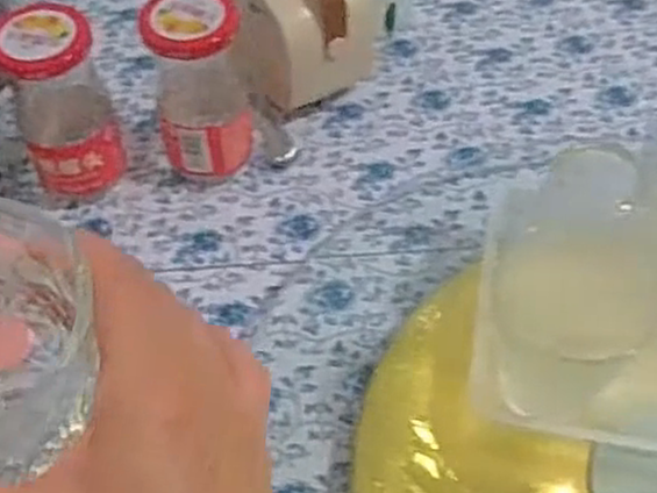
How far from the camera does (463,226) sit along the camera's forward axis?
0.57 m

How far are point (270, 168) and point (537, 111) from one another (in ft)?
0.65

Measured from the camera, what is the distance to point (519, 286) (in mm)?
456

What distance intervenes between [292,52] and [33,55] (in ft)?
0.53

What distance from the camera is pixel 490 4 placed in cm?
71.9

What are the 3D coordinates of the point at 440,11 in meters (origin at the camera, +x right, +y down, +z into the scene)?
(0.090, -0.190, 0.713)

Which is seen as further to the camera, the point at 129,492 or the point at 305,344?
the point at 305,344

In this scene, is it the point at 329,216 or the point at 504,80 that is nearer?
the point at 329,216

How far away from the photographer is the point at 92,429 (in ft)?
0.72

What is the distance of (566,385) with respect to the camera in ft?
1.49

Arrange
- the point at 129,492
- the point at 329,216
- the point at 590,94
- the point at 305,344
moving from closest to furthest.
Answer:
the point at 129,492
the point at 305,344
the point at 329,216
the point at 590,94

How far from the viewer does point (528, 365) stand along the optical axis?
1.498 feet

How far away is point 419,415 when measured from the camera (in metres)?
0.46

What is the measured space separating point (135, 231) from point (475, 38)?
1.009ft

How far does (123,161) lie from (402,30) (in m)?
0.24

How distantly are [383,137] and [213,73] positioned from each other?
0.416 ft

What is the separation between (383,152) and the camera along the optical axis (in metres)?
0.62

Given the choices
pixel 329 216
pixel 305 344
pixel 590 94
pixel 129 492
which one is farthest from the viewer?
pixel 590 94

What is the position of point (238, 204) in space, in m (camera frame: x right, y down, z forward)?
(-0.060, -0.028, 0.590)

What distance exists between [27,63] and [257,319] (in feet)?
0.65

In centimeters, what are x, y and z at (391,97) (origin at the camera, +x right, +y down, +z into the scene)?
(4.6, -11.0, 65.0)

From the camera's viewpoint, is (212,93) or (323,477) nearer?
(323,477)

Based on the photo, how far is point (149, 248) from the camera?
0.57 m
